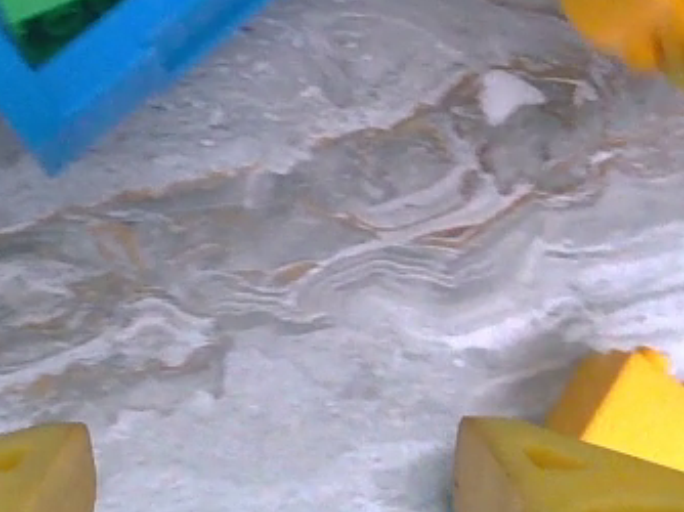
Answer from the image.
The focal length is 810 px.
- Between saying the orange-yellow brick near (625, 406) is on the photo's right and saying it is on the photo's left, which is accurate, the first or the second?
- The first
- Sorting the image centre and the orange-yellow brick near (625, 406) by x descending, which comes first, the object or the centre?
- The object
